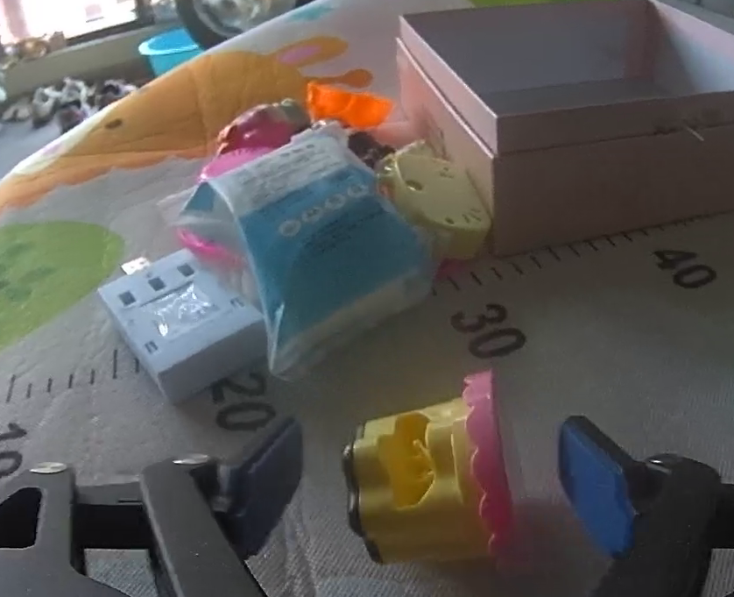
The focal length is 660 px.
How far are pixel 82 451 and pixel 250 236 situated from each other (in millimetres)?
107

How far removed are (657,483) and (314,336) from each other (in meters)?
0.163

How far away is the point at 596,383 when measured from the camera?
22.8 cm

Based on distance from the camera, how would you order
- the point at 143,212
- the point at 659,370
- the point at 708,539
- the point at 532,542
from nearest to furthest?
the point at 708,539 < the point at 532,542 < the point at 659,370 < the point at 143,212

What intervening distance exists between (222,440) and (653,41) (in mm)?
411

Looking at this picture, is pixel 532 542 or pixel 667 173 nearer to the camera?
pixel 532 542

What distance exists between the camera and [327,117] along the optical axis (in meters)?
0.404

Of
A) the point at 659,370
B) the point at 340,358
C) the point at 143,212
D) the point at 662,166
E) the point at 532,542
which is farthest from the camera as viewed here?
the point at 143,212

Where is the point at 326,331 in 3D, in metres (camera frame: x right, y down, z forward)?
(-0.015, 0.012, 0.241)

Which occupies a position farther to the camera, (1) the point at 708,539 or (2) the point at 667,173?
(2) the point at 667,173

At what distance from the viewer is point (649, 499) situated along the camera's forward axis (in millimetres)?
88

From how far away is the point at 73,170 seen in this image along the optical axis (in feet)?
1.392

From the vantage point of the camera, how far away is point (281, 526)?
0.198m

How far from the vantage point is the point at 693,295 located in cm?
25.7

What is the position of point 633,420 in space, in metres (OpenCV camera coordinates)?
(0.092, 0.043, 0.211)

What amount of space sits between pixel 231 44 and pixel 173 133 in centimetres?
14.6

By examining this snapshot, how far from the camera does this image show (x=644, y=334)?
0.800 ft

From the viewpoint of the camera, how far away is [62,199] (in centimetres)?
39.7

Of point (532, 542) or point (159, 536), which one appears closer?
point (159, 536)

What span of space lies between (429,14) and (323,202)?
8.53 inches

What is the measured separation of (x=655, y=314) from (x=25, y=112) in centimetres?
249.4

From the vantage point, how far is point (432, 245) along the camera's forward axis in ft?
0.876

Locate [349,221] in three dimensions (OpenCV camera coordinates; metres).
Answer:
(-0.007, -0.030, 0.256)
